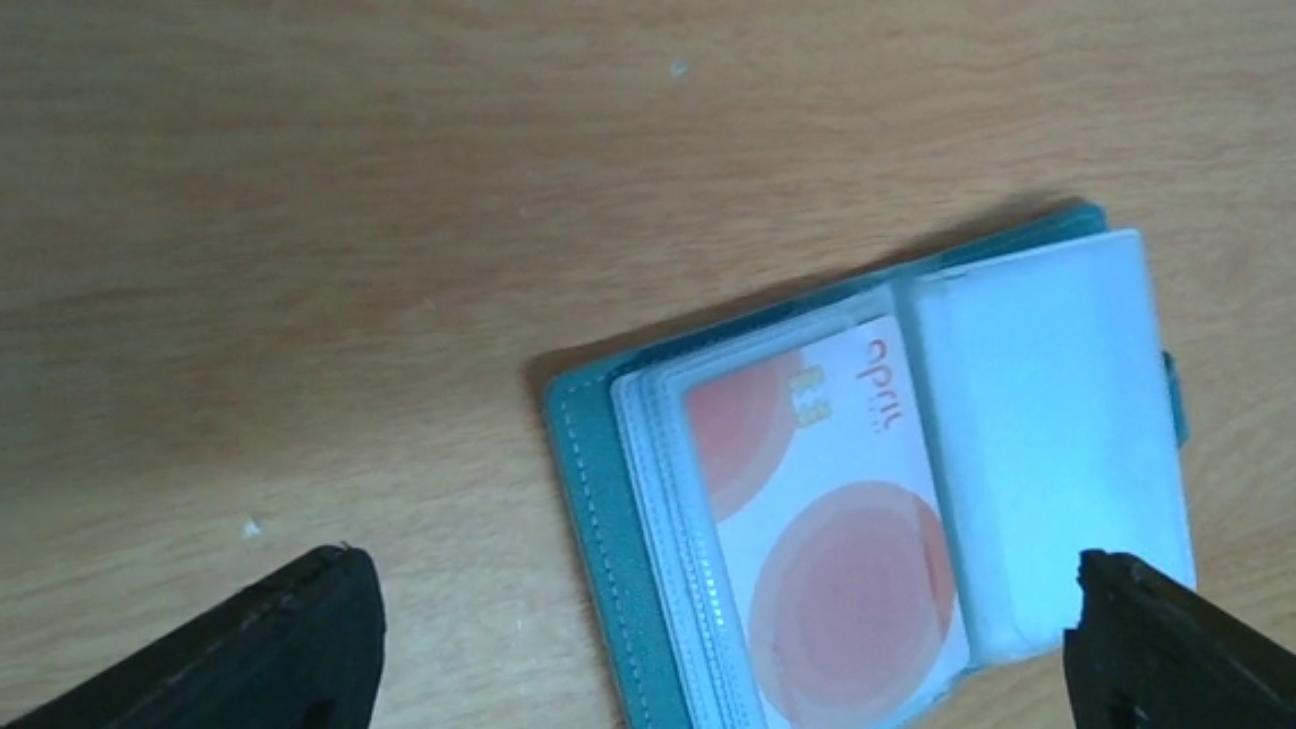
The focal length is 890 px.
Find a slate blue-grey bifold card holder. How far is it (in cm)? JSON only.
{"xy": [839, 492], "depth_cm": 18.6}
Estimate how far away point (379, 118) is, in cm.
15.5
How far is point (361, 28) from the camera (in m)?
0.153
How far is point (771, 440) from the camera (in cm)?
17.9
